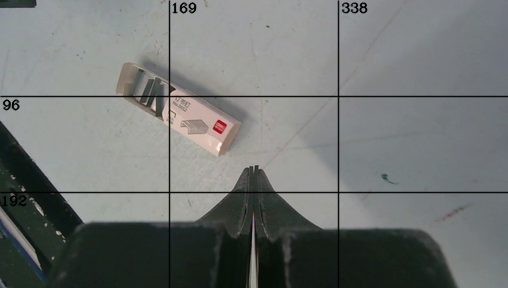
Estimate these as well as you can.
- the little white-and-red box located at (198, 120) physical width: 0.031 meters
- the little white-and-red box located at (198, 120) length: 0.106 meters
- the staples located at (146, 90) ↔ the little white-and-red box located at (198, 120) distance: 0.056 meters
